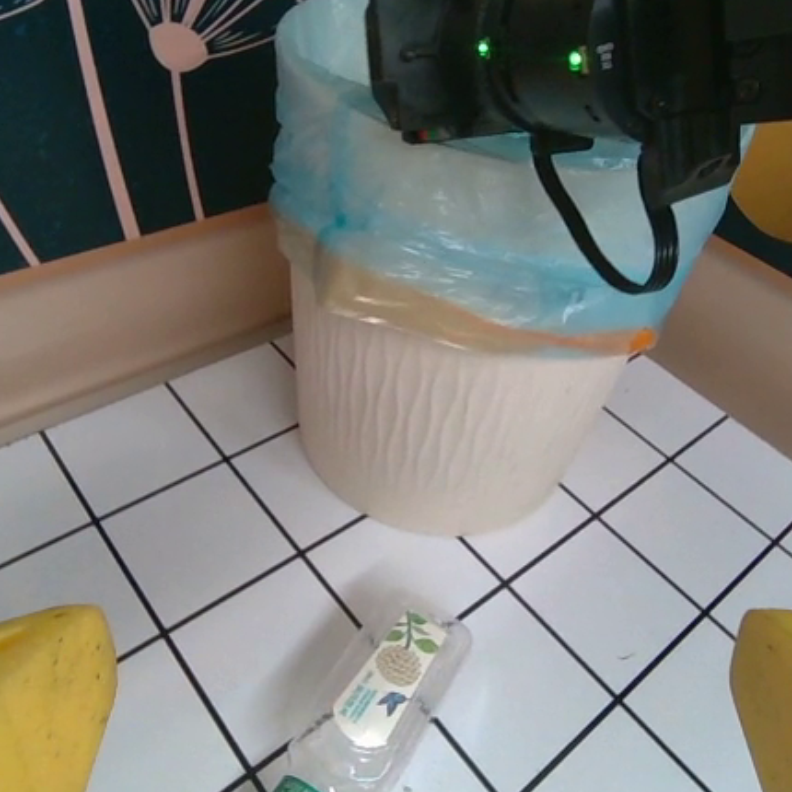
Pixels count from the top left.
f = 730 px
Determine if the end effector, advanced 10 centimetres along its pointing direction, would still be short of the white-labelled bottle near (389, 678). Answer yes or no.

yes

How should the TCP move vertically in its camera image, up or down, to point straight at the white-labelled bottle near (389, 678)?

down

